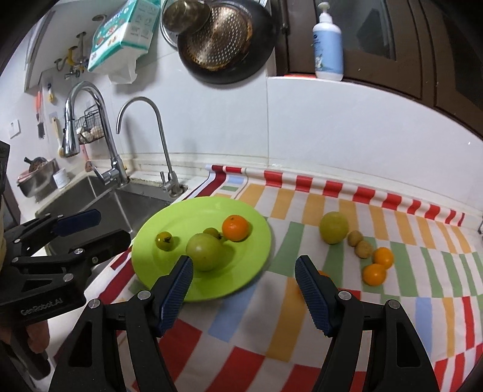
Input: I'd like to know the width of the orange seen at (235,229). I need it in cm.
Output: 4.1 centimetres.
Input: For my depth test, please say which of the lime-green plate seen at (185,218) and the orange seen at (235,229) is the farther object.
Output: The lime-green plate.
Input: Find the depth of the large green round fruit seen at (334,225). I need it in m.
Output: 0.252 metres.
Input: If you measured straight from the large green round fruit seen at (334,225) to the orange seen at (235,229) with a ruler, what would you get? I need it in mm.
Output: 147 millimetres.
